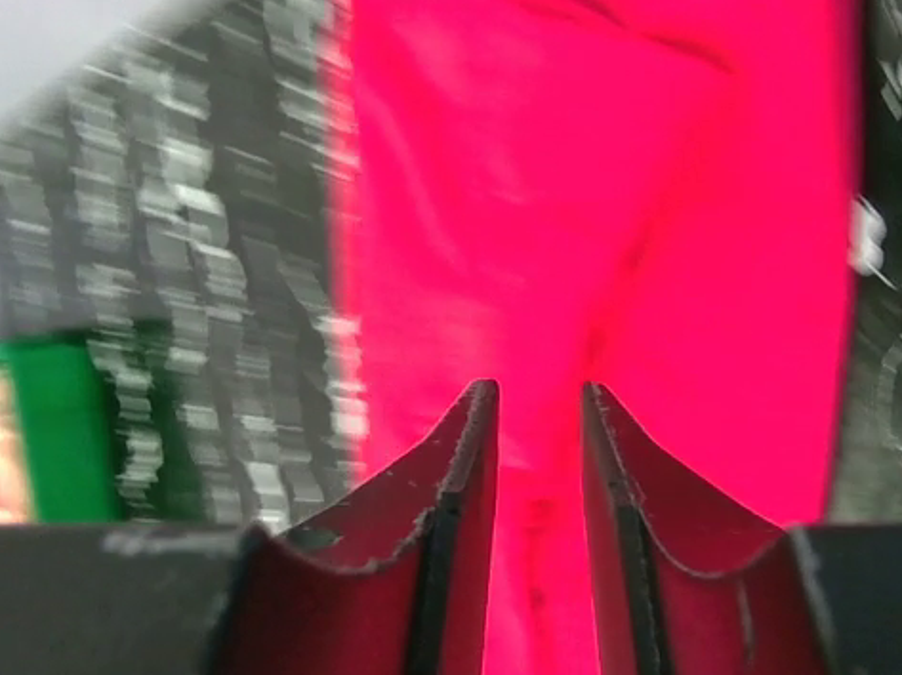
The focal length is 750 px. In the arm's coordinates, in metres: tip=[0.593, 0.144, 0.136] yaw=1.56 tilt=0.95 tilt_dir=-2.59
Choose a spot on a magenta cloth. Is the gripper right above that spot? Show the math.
Magenta cloth: at (595, 149)
Going straight down, the gripper lands at: (751, 328)
Gap right in the image: about -0.055 m
Gap up in the image: about 0.059 m
Image right, in the arm's axes = (cos(yaw), sin(yaw)) = (cos(1.56), sin(1.56)) = (0.011, 1.000)
Image up, in the arm's axes = (-sin(yaw), cos(yaw)) = (-1.000, 0.011)
Move = gap right * image right + gap up * image up = -0.055 * (0.011, 1.000) + 0.059 * (-1.000, 0.011) = (-0.060, -0.054) m
Goal = tip + move = (0.593, 0.144) + (-0.060, -0.054) = (0.533, 0.090) m
Distance to move = sqrt((-0.060)^2 + (-0.054)^2) = 0.081 m
Lined up (within 0.02 m)? 0.081 >= 0.02, so no
